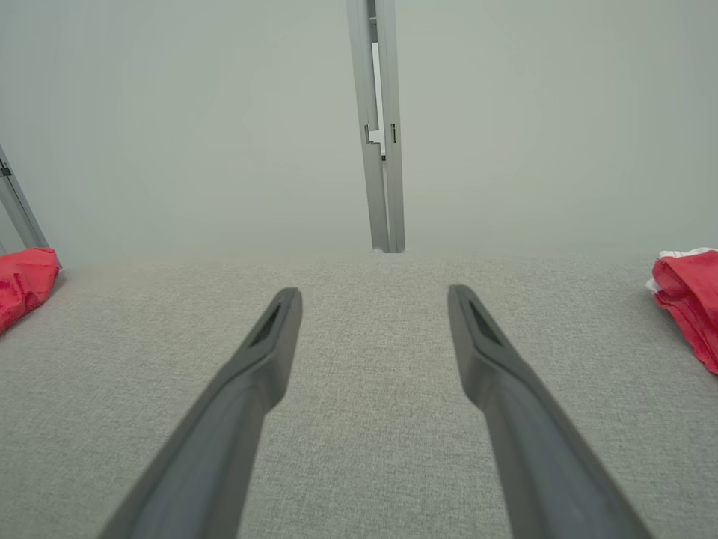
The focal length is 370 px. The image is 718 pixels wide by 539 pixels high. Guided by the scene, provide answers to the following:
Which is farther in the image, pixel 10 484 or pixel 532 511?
pixel 10 484

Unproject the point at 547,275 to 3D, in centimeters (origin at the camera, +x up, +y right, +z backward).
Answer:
(-0.7, 20.6, -40.2)

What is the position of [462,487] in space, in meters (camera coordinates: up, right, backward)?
(-0.125, 0.059, -0.210)

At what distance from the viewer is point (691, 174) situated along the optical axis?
0.616 metres

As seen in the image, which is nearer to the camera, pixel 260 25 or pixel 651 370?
pixel 651 370

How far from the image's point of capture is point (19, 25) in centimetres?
78.1

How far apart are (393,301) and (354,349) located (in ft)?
0.269

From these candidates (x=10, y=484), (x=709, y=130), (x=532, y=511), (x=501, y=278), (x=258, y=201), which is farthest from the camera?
(x=258, y=201)

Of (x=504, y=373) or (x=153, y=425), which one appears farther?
(x=153, y=425)

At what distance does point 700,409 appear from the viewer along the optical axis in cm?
23.3

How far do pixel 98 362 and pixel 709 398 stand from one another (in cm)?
49.2

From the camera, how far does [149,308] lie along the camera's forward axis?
0.423m

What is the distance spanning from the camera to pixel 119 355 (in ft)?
1.150

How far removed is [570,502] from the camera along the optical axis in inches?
2.10

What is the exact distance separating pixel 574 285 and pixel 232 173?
719 millimetres

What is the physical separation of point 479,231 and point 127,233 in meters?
0.895

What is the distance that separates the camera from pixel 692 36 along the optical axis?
1.748 feet

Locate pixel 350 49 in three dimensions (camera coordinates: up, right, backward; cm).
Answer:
(40.0, -1.5, -66.8)

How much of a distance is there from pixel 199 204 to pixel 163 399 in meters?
0.690

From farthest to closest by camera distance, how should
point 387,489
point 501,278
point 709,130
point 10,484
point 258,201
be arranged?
1. point 258,201
2. point 709,130
3. point 501,278
4. point 10,484
5. point 387,489

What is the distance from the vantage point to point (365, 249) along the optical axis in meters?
0.840

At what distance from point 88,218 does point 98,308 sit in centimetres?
72.4

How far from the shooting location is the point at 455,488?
0.210 m
